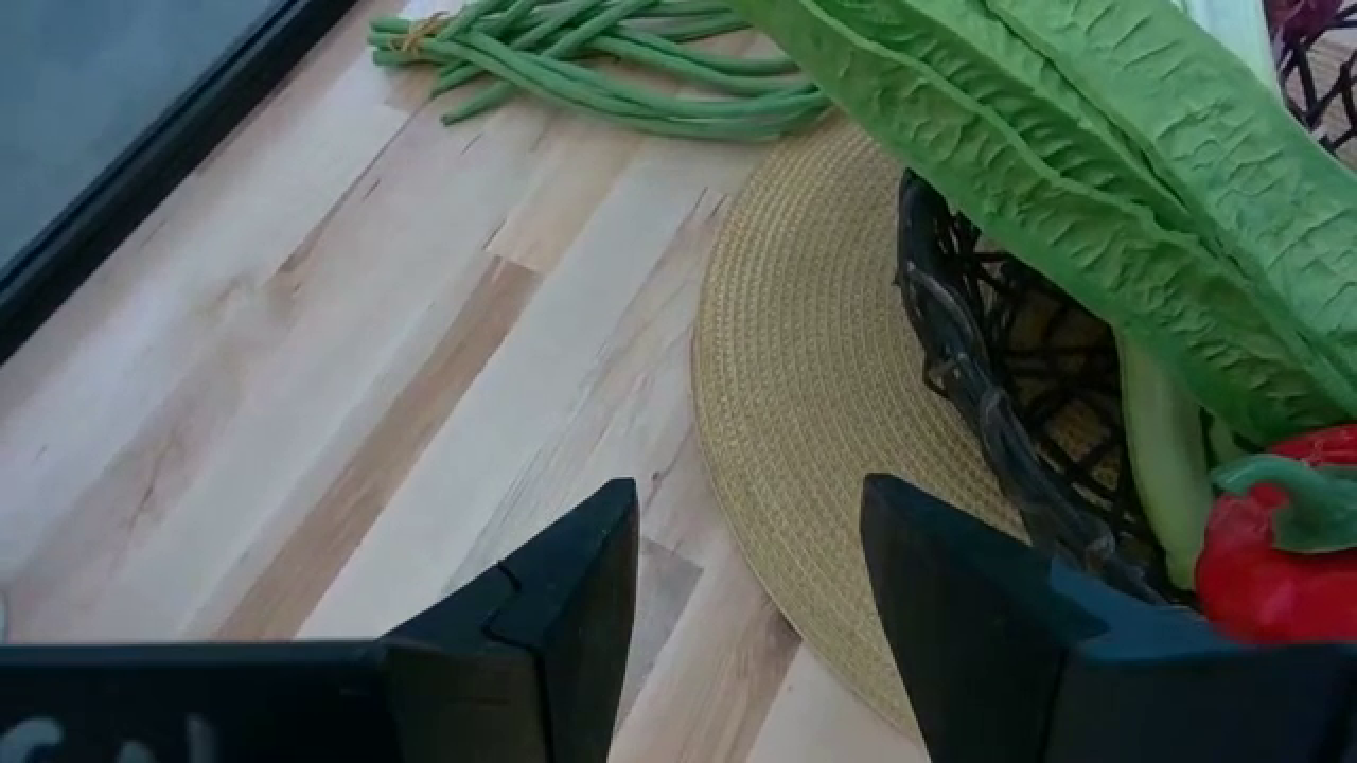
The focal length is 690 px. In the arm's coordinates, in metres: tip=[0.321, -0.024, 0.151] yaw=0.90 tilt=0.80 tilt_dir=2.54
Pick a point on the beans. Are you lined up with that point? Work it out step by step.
Beans: pixel (603, 92)
Where the gripper would land, going straight down: (746, 631)
Gap right in the image ≈ -0.064 m
Gap up in the image ≈ 0.267 m
Image right, in the arm's axes = (cos(yaw), sin(yaw)) = (cos(0.90), sin(0.90)) = (0.622, 0.783)
Image up, in the arm's axes = (-sin(yaw), cos(yaw)) = (-0.783, 0.622)
Move = gap right × image right + gap up × image up = -0.064 × (0.622, 0.783) + 0.267 × (-0.783, 0.622) = (-0.249, 0.116) m
Target = tip + move = (0.321, -0.024) + (-0.249, 0.116) = (0.072, 0.092) m
Length of the move = √((-0.249)² + 0.116²) = 0.275 m
Lined up (within 0.02 m)? 0.275 ≥ 0.02, so no
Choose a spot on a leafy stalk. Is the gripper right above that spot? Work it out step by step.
Leafy stalk: pixel (1061, 147)
Where the gripper would land, going straight down: (746, 631)
Gap right in the image ≈ 0.082 m
Gap up in the image ≈ 0.097 m
Image right, in the arm's axes = (cos(yaw), sin(yaw)) = (cos(0.90), sin(0.90)) = (0.622, 0.783)
Image up, in the arm's axes = (-sin(yaw), cos(yaw)) = (-0.783, 0.622)
Move = gap right × image right + gap up × image up = 0.082 × (0.622, 0.783) + 0.097 × (-0.783, 0.622) = (-0.025, 0.125) m
Target = tip + move = (0.321, -0.024) + (-0.025, 0.125) = (0.296, 0.101) m
Length of the move = √((-0.025)² + 0.125²) = 0.127 m
Lined up (within 0.02 m)? 0.127 ≥ 0.02, so no
